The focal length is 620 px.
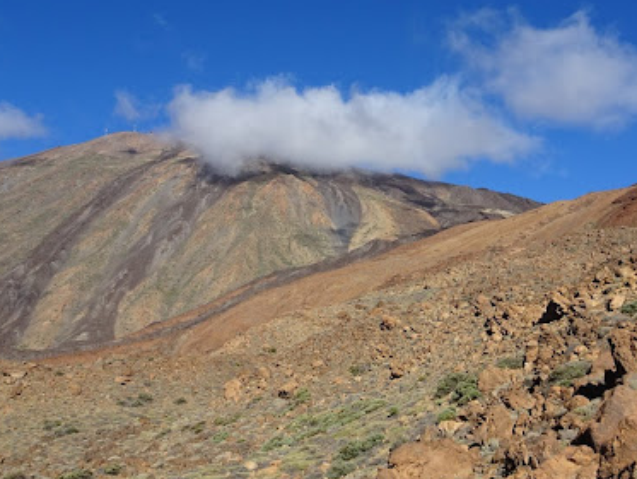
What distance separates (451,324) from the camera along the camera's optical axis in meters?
18.7

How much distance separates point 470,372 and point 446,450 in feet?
16.3

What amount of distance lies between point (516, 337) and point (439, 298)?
1021 cm

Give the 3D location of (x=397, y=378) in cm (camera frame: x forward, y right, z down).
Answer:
(1603, 208, 365)

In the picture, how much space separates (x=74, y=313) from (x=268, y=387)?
5234cm

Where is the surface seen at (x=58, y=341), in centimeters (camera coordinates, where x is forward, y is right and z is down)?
(6277, -2477, 984)

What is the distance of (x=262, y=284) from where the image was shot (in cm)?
5741

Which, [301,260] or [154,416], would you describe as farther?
[301,260]

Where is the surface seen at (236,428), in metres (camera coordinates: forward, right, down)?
(17.28, -2.20, 5.18)

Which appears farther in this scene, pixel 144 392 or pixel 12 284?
pixel 12 284

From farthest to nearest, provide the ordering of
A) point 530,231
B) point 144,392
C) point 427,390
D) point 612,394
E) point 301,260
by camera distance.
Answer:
point 301,260 > point 530,231 > point 144,392 > point 427,390 > point 612,394

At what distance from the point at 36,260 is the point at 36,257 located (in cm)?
101

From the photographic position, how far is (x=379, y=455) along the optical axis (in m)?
10.7

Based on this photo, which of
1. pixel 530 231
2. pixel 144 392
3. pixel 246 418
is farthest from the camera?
pixel 530 231

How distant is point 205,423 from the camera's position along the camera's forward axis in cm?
1846

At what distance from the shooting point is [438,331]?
1872 cm

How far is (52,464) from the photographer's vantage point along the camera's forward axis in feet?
50.0

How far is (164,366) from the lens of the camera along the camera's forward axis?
26.6 m

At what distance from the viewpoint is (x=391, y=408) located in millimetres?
13291

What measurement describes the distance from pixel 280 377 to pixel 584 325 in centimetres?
1230

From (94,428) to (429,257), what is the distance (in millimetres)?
27570

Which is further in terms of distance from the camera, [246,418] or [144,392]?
[144,392]

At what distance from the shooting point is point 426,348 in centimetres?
1725
